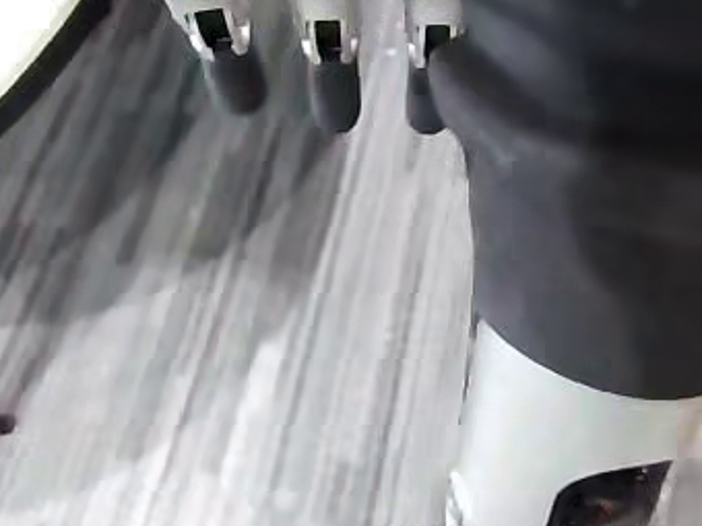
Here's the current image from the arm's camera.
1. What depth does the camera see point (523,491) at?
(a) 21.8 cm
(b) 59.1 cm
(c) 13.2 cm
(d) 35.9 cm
c
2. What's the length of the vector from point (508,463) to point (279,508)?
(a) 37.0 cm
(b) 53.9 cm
b
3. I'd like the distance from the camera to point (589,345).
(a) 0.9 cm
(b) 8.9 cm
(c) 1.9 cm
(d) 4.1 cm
b
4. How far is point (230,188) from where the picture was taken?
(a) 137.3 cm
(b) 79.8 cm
b
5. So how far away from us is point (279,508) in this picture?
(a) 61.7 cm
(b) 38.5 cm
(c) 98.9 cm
a
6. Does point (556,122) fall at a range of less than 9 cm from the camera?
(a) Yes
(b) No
a
